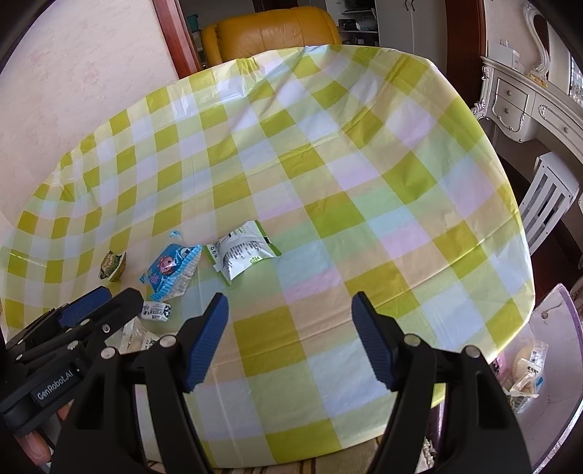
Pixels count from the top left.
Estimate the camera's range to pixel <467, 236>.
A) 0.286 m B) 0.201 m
B
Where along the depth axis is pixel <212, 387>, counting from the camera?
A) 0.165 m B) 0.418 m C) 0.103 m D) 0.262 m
A
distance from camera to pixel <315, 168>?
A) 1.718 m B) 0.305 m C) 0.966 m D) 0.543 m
B
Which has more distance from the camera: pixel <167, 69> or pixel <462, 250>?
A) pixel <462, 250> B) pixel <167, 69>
B
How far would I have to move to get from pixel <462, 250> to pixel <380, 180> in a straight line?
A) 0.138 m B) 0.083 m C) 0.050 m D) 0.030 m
A
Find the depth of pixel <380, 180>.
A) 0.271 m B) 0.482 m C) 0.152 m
A
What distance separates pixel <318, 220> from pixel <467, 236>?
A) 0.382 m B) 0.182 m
B
